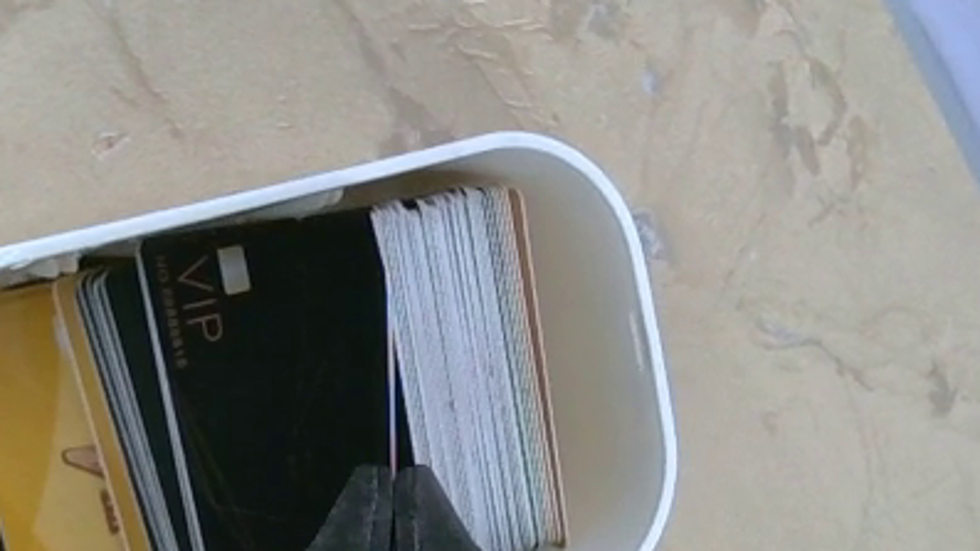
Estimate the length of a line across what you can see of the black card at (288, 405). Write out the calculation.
Real size: about 4.8 cm
Opposite edges: (178, 428), (389, 386)
Size in pixels = sqrt((389 - 178)^2 + (428 - 386)^2) = 215 px
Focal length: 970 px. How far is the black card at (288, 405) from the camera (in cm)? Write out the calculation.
Depth = focal length * real size / size in pixels = 970 * 4.8 / 215 = 21.7 cm
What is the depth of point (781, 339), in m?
0.341
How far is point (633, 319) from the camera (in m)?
0.210
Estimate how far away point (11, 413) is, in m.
0.207
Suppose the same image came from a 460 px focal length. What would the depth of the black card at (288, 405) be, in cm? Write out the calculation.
Depth = focal length * real size / size in pixels = 460 * 4.8 / 215 = 10.3 cm
